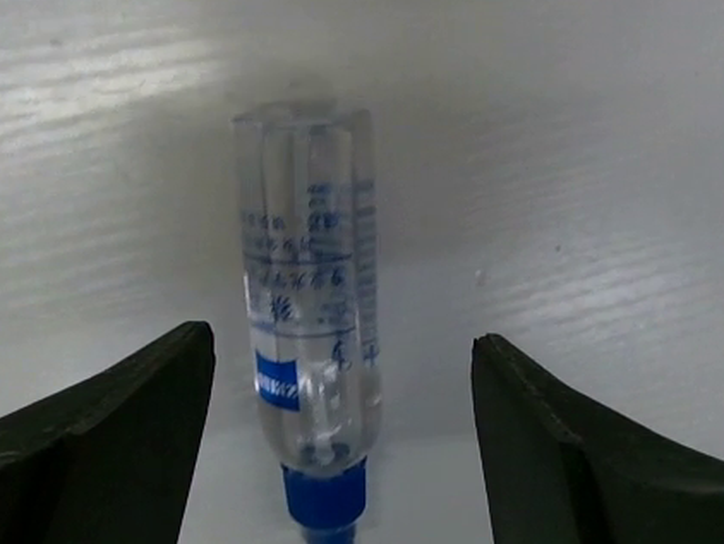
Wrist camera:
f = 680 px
<question>What depth does the camera see the spot at (31, 59) at? Round it.</question>
<answer>6 inches.</answer>
<question>What distance is the spot at (716, 347) from the camera at? Round it.</question>
<answer>8 inches.</answer>
<question>Where along the depth axis is the spot at (481, 174), counting from the camera? Round it.</question>
<answer>7 inches.</answer>
<question>The spot at (505, 515) or the spot at (663, 177): which one is nearer the camera?</question>
<answer>The spot at (505, 515).</answer>
<question>Is the separation between the spot at (175, 81) and the camera under 3 inches?</question>
<answer>Nope.</answer>
<question>Find the depth of the spot at (491, 153). Round it.</question>
<answer>7 inches.</answer>
<question>How much distance lies between the spot at (663, 177) and the spot at (716, 347), point to point? Round it.</question>
<answer>2 inches.</answer>
